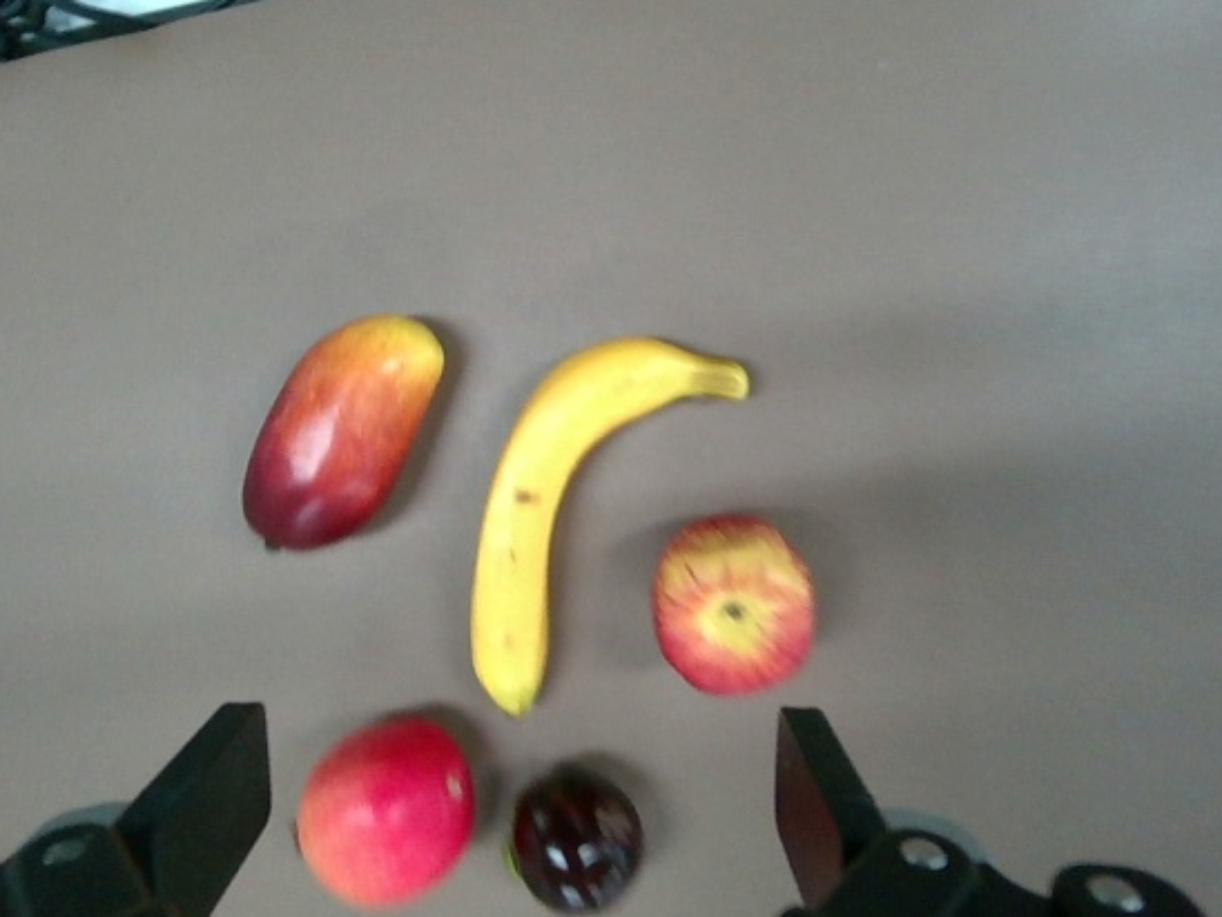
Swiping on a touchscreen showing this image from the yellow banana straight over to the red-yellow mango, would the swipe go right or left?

Left

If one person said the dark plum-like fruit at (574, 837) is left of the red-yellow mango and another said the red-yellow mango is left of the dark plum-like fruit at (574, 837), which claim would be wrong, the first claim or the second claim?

The first claim

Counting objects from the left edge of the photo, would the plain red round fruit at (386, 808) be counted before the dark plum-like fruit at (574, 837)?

Yes

